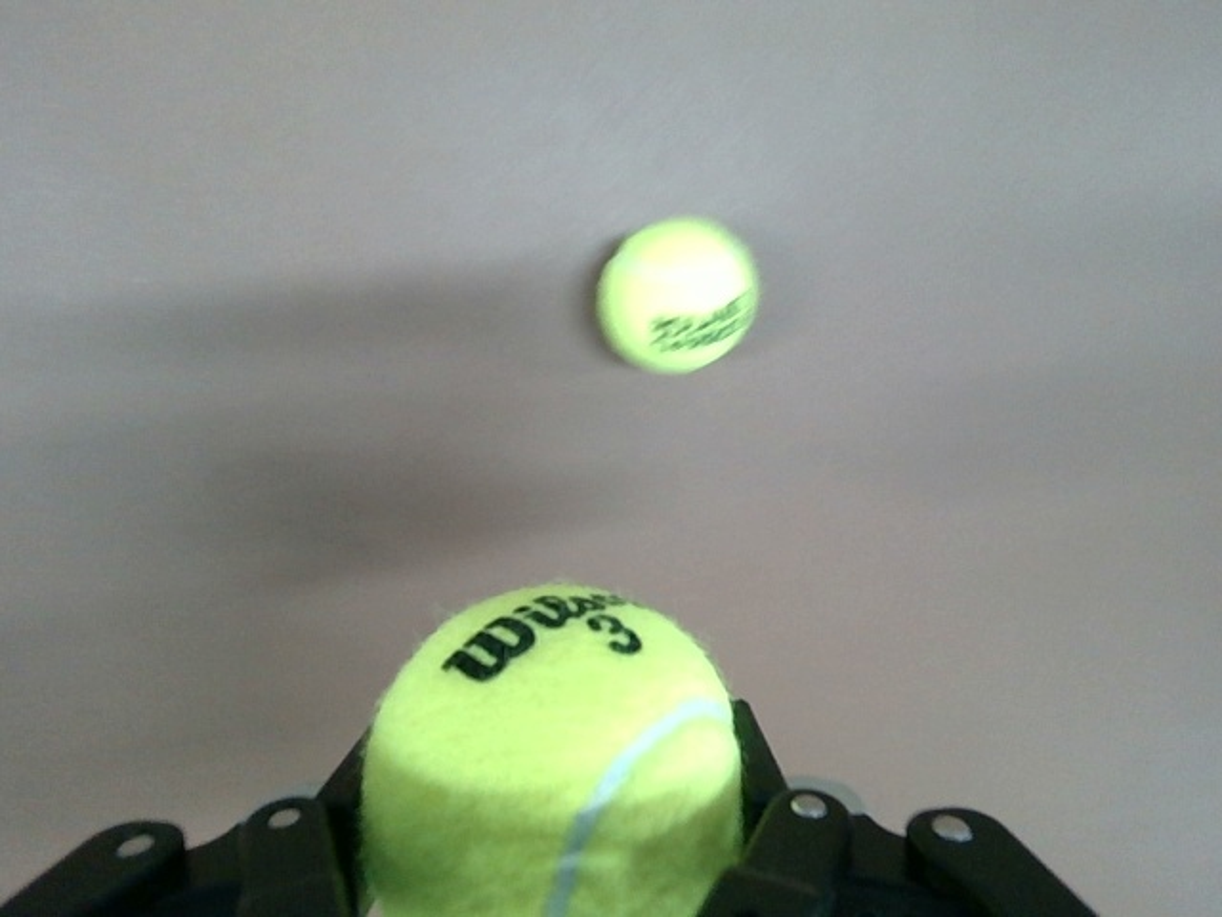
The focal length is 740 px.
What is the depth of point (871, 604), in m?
0.431
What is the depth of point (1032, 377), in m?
0.398
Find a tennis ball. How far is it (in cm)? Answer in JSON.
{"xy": [554, 772], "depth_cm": 11.7}
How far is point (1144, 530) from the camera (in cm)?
43.5
